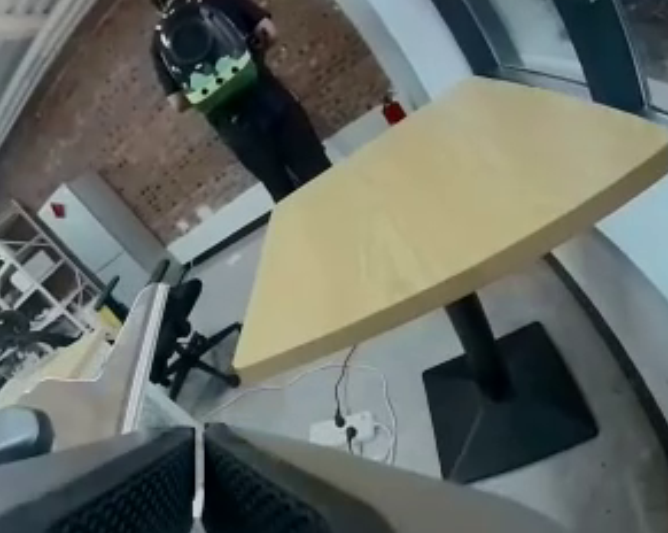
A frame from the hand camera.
Input: how far is point (469, 313) from point (515, 281) in real life
No need to be exact.
Output: It comes to 0.6m.
Input: how far is point (485, 138) from point (221, 288) in real life
No need to be exact.
Output: It comes to 2.4m.
Input: how far is point (17, 17) from point (175, 210) in real life
No need to be exact.
Output: It comes to 2.3m.
Input: 6m — is point (221, 288) closer than that to the camera?
Output: yes
Input: Work out how far point (17, 17) is from the camera's viewpoint. No need to be exact.
Output: Depth: 1.6m.
Input: What's the camera depth reading for point (175, 210)? No need to be exact.
Output: 3.1m from the camera.
Input: Please tell me the depth of point (356, 173) as seen from the camera. No need to be exact.
Output: About 0.8m from the camera.
Input: Which one is farther, camera-wise: point (469, 313) or point (485, 138)?
Output: That's point (469, 313).
